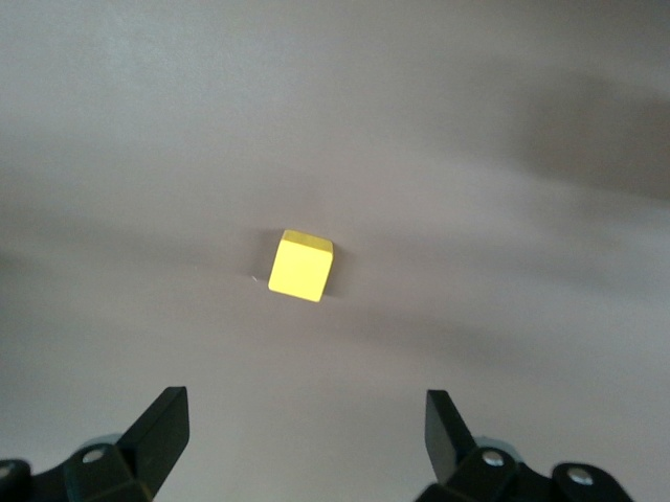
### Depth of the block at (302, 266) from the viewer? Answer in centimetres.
37.2cm

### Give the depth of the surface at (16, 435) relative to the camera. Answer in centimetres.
47.3cm

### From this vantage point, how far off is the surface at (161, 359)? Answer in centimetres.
44.9cm

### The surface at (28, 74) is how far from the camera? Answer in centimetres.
37.1cm

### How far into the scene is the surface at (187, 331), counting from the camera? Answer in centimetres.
44.0cm

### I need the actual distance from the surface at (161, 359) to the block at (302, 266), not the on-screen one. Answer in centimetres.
21.0cm

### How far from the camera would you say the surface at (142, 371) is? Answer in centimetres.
45.3cm

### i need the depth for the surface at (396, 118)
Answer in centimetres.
38.4cm

